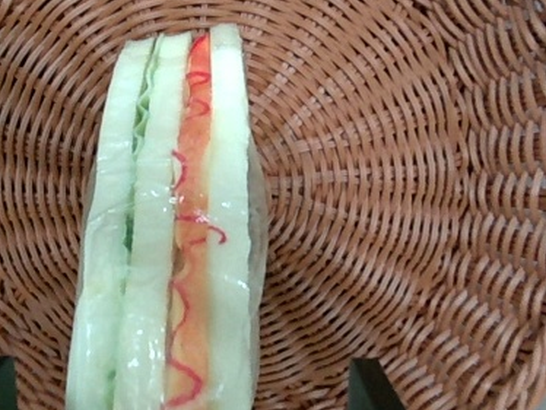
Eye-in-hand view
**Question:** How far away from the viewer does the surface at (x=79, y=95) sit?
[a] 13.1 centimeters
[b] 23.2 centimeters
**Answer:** b

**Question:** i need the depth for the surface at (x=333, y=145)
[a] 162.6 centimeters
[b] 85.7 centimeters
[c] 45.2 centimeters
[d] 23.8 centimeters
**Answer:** d

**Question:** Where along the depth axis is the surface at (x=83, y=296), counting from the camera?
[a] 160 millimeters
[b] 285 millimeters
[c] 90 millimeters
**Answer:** a

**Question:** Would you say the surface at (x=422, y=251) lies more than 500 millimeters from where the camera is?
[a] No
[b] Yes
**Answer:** a

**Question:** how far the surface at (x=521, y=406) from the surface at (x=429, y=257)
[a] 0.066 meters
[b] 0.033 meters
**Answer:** a

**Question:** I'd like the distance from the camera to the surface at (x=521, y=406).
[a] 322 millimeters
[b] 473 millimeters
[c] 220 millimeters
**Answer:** c

